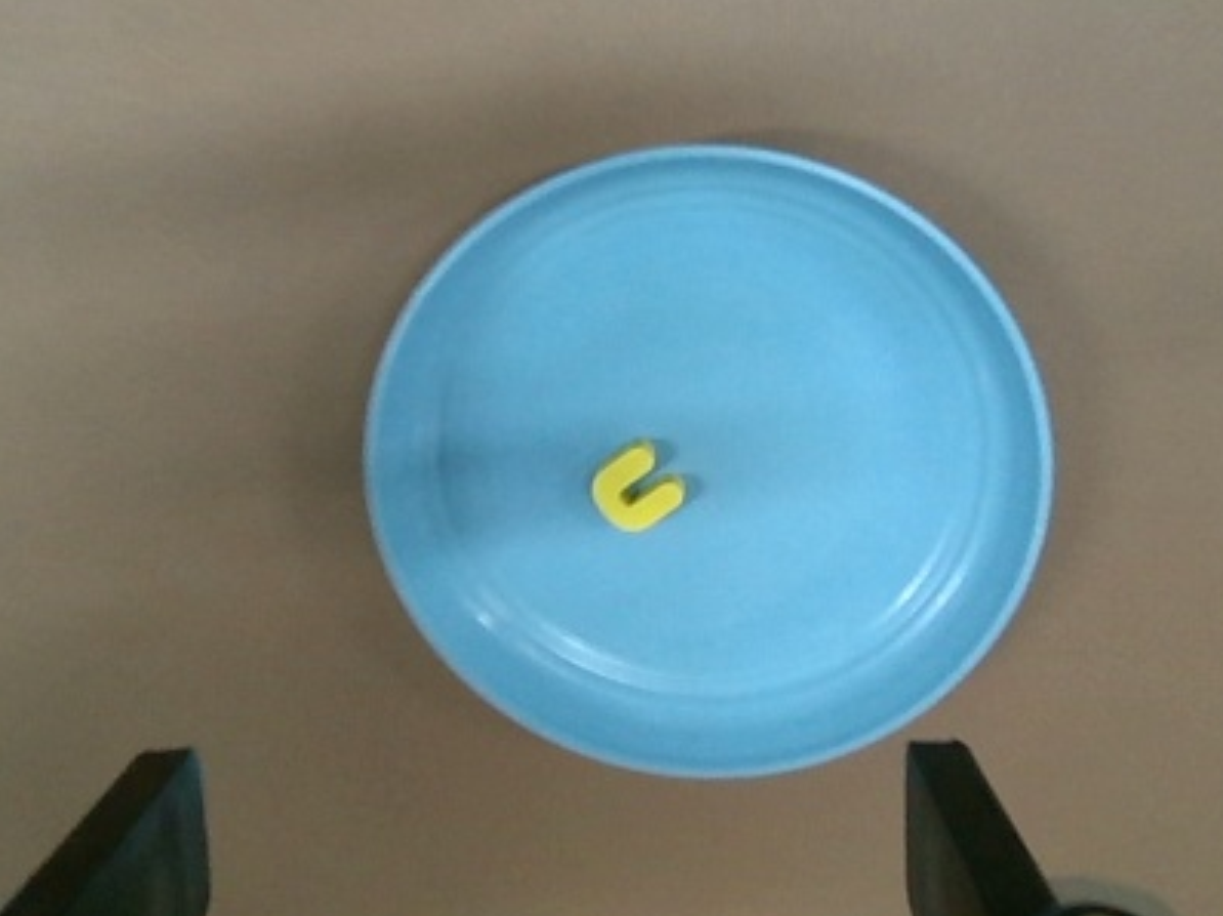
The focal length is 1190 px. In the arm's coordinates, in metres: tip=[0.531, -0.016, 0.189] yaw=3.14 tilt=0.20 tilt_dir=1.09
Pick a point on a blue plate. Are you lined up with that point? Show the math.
Blue plate: at (742, 308)
Spot straight below the gripper: (654, 340)
Gap right in the picture ≈ 0.025 m
Gap up in the picture ≈ 0.009 m
Picture right, in the arm's axes = (cos(yaw), sin(yaw)) = (cos(3.14), sin(3.14)) = (-1.000, 0.002)
Picture up, in the arm's axes = (-sin(yaw), cos(yaw)) = (-0.002, -1.000)
Move = gap right × picture right + gap up × picture up = 0.025 × (-1.000, 0.002) + 0.009 × (-0.002, -1.000) = (-0.025, -0.009) m
New position = tip + move = (0.531, -0.016) + (-0.025, -0.009) = (0.506, -0.025) m
Length of the move = √((-0.025)² + (-0.009)²) = 0.027 m
Lined up (within 0.02 m)? 0.027 ≥ 0.02, so no
